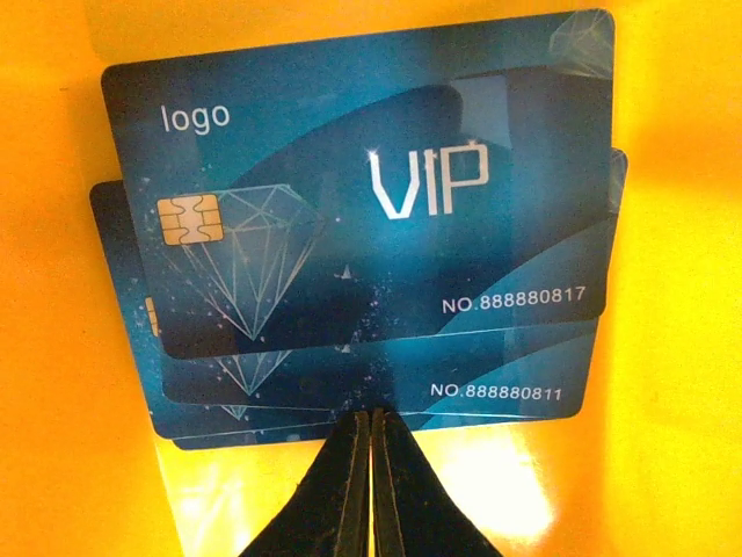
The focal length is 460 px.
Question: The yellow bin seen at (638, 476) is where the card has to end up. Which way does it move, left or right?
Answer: right

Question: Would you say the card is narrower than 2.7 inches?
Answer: yes

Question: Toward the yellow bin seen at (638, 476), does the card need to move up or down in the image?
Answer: down

